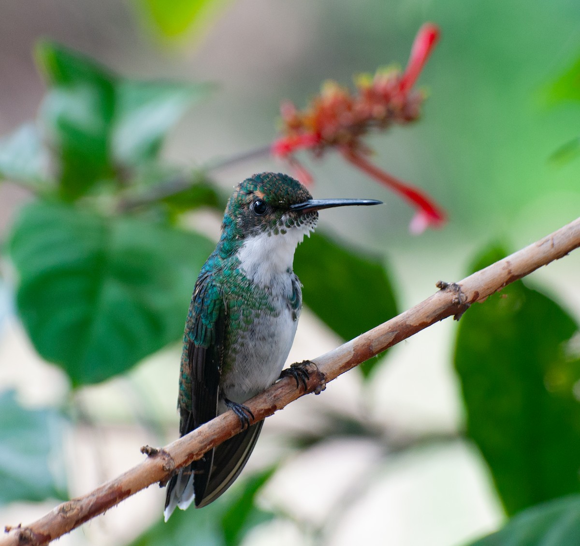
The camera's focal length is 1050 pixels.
<question>How long would a straight line from the spot at (167, 172) to the hummingbird at (242, 323) be? A rough figure will do.</question>
<answer>About 8 cm</answer>
<question>Looking at this photo, what's the depth of the hummingbird at (242, 323)? A rough figure will do.</question>
<answer>About 23 cm</answer>
<question>Find the distance between the green leaf at (102, 287) and the camera. A rough figure will do.</question>
<answer>About 26 cm</answer>
